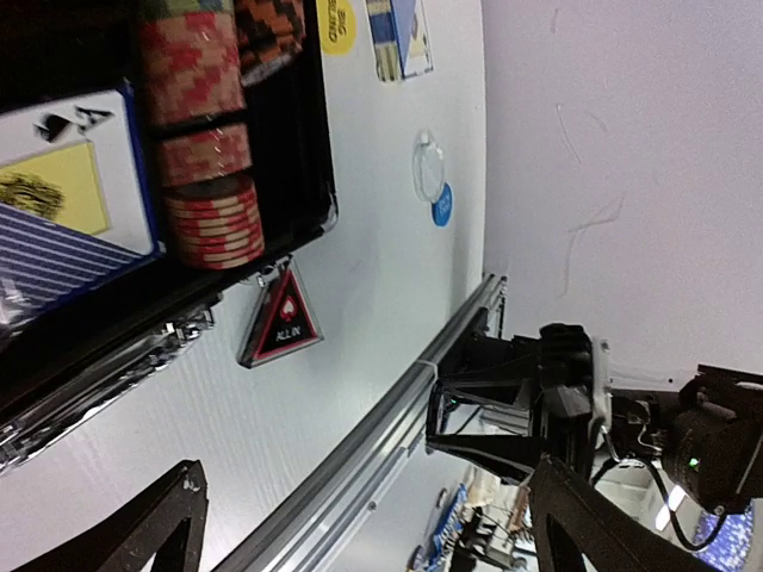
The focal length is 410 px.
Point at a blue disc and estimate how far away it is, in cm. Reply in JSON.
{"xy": [442, 205], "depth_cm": 44.7}
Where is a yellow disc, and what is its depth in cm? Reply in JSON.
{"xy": [339, 24], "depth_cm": 23.8}
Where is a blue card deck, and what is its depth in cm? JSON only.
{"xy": [60, 213], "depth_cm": 10.1}
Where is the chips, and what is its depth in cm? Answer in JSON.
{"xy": [204, 174], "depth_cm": 13.3}
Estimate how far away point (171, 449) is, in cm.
18.0
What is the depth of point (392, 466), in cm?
40.6
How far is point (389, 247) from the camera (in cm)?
35.8
